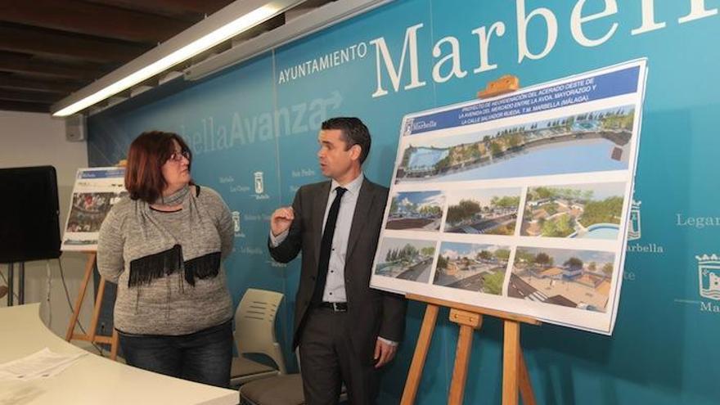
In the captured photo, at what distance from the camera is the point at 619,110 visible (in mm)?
1558

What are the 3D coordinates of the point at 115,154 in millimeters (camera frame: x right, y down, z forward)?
(-2575, -509, 5680)

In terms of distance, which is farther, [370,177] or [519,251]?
[370,177]

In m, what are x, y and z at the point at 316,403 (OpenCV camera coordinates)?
(-0.19, 0.88, 2.35)

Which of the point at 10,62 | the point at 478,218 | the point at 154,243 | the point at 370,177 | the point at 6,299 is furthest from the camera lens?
the point at 6,299

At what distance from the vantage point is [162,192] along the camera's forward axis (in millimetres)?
2258

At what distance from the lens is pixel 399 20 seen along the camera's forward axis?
108 inches

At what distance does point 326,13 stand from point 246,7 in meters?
0.46

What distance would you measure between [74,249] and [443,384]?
3082 millimetres

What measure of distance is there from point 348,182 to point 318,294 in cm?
51

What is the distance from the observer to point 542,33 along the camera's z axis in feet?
7.07

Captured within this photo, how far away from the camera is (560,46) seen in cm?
210

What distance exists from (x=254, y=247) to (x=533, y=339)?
2.32m

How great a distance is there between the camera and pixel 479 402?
2482mm

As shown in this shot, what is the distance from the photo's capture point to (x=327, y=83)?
10.6 feet

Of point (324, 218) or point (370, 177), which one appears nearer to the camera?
point (324, 218)

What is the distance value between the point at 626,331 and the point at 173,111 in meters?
4.01

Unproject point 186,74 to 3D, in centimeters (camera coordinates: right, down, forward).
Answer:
(-140, -104, 434)

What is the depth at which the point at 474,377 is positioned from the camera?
2504mm

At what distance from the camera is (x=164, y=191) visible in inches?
89.9

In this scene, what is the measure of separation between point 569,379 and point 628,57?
4.08 ft

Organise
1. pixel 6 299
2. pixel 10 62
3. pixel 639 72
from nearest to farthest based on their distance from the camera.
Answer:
pixel 639 72, pixel 10 62, pixel 6 299
